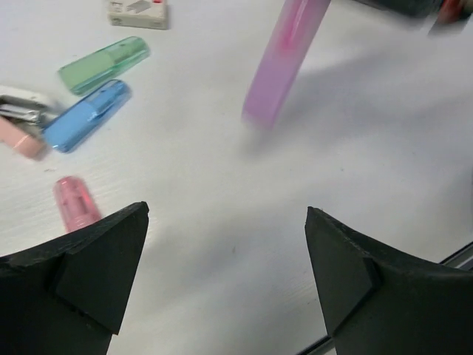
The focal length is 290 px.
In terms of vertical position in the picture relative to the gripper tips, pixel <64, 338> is further down.
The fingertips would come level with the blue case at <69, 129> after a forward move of 0.106 m.
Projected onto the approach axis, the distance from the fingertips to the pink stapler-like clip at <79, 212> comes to 0.046 m.
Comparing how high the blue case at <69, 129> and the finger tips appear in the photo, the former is higher.
